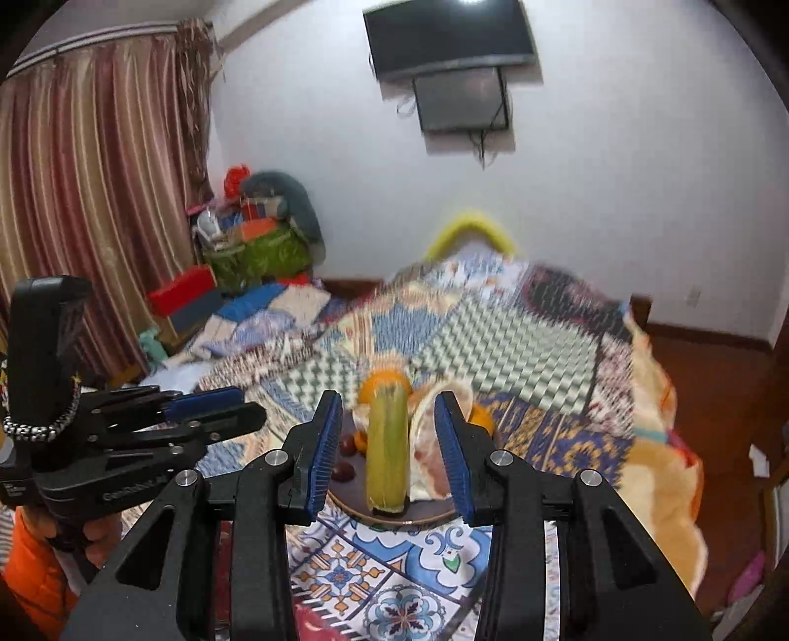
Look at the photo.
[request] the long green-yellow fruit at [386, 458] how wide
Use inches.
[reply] My estimate is 1.4 in.
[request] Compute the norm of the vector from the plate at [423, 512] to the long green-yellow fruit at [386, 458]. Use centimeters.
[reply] roughly 6.1 cm
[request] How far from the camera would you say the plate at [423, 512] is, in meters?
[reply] I'd estimate 0.230 m.
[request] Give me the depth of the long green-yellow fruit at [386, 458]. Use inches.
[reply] I'd estimate 9.4 in.
